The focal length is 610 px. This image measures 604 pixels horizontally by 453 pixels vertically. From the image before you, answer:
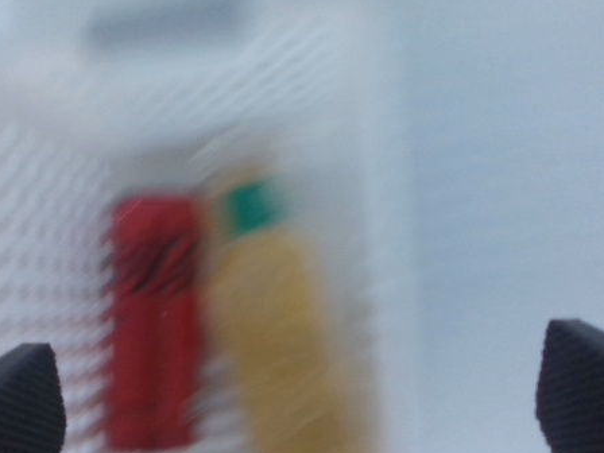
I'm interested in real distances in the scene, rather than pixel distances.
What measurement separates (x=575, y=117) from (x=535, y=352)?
15.3 cm

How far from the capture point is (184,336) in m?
0.328

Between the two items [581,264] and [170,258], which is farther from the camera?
[581,264]

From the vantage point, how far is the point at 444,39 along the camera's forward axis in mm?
416

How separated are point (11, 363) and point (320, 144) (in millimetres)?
315

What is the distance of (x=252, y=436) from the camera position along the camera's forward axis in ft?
0.994

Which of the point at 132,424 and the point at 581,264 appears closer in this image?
the point at 132,424

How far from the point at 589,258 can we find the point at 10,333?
1.118ft

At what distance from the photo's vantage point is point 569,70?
40.8 cm

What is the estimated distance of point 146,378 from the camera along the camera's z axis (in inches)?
12.86

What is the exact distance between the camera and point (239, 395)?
0.308 metres

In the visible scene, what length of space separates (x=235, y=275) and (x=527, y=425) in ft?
0.713

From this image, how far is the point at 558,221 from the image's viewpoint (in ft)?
1.304

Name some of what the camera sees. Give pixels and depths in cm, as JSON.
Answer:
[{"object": "dustbin", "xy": [50, 255], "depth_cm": 33.5}]

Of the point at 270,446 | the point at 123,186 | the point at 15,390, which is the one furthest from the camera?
the point at 123,186

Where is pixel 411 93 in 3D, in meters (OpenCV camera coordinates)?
(0.073, -0.089, 0.412)

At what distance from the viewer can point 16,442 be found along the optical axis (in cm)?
10.1

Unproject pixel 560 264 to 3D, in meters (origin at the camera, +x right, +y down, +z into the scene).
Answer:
(0.164, 0.024, 0.396)
